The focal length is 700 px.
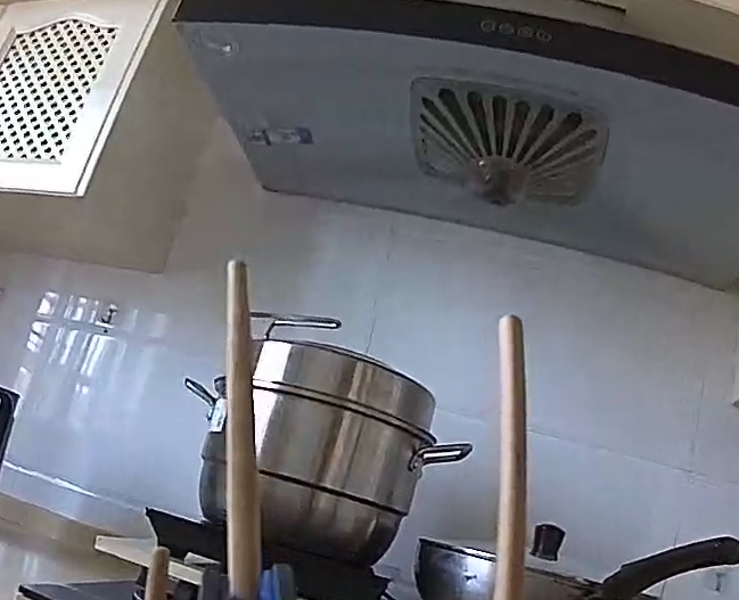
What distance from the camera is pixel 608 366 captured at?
3.672 ft

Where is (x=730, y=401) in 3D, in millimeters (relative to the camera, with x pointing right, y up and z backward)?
(624, -145, -1078)

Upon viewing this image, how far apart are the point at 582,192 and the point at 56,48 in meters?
0.912

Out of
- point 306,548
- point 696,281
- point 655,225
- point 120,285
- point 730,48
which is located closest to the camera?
point 306,548

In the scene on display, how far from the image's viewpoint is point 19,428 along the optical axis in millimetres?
1207

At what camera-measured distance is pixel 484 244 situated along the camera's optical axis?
47.77 inches

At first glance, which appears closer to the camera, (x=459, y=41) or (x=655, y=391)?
(x=459, y=41)

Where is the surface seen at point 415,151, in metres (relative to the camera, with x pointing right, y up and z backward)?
(0.074, 0.228, -1.066)

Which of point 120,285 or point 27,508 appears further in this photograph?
point 120,285

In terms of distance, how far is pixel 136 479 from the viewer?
115.2 cm

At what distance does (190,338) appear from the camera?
122.2 centimetres

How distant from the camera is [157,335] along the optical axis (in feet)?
4.047

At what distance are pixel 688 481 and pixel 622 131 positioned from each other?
22.13 inches

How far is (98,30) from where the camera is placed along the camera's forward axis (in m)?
1.103

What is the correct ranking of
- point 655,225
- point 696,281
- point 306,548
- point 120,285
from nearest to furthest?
1. point 306,548
2. point 655,225
3. point 696,281
4. point 120,285

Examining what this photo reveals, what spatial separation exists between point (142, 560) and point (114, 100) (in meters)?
0.720

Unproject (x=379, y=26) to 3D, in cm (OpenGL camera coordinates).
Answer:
(2.3, 32.9, -80.1)

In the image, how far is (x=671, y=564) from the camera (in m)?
0.530

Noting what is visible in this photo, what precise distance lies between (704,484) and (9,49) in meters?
1.432

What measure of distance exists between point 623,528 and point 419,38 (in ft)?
2.549

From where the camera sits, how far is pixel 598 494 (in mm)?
1050

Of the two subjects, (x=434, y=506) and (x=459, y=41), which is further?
(x=434, y=506)

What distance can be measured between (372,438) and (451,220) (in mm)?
557
